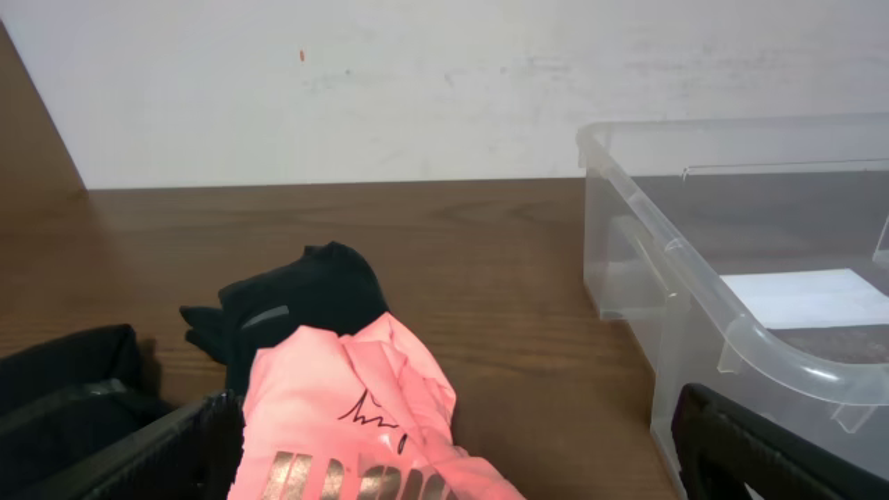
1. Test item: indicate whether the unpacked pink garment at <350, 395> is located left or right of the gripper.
left
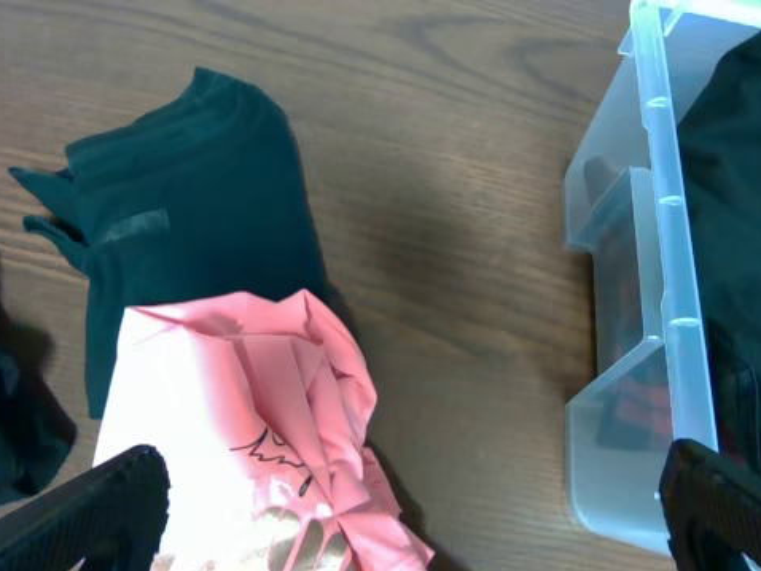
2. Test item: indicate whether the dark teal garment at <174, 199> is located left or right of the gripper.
left
